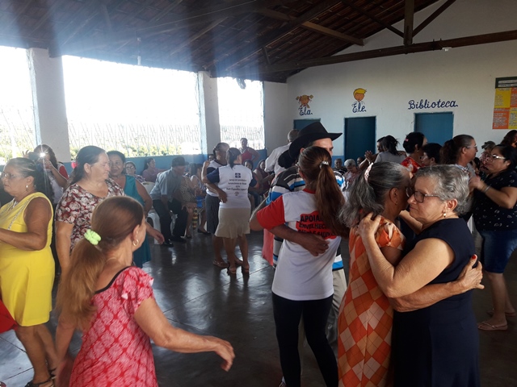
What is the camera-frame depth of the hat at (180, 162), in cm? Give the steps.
Edges: (171, 164), (187, 163)
Real size parallel to the image plane ≈ 24.0 cm
Apparent size = √((187 - 171)² + (164 - 163)²) = 16 px
Focal length ≈ 420 px
Distance = focal length · real size / apparent size = 420 · 24.0 / 16 = 630.0 cm
